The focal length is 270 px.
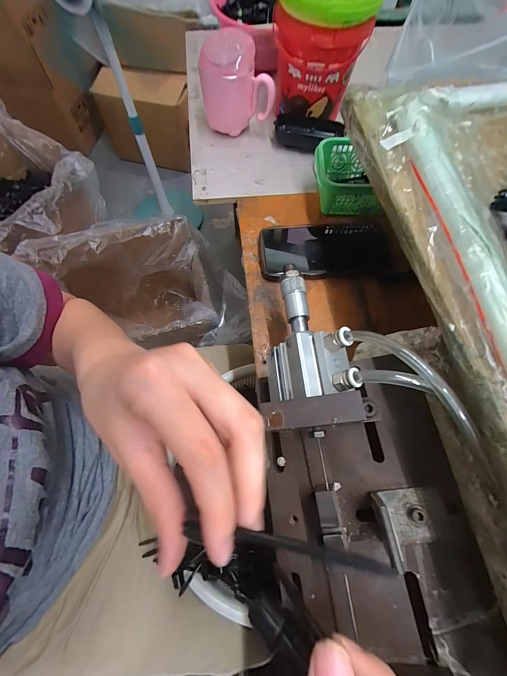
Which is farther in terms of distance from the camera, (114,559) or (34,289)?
(114,559)

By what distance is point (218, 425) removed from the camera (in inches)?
4.67

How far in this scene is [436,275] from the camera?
0.183 meters

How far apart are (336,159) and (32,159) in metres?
1.150

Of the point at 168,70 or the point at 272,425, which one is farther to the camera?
the point at 168,70

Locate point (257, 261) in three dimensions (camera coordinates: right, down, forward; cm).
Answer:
(0.5, -10.1, 35.0)

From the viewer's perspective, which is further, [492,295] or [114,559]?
[114,559]

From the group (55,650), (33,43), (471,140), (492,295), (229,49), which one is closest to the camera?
(492,295)

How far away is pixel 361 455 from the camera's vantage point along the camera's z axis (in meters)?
0.226

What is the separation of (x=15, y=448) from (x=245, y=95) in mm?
512

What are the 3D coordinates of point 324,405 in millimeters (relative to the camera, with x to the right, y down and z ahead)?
(49, 46, 181)

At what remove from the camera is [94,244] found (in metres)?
0.657

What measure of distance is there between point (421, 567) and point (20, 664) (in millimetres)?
429

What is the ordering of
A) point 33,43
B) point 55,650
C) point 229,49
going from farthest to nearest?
1. point 33,43
2. point 229,49
3. point 55,650

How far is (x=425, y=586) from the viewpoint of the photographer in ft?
0.617

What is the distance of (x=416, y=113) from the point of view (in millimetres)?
230

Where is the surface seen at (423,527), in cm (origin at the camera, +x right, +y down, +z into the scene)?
(12.4, 13.9, 19.4)

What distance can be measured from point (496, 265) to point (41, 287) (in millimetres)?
353

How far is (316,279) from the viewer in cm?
33.8

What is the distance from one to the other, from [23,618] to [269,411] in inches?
14.20

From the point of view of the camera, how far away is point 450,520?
0.197 m

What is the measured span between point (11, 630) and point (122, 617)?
0.353ft

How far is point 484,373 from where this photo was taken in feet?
0.506
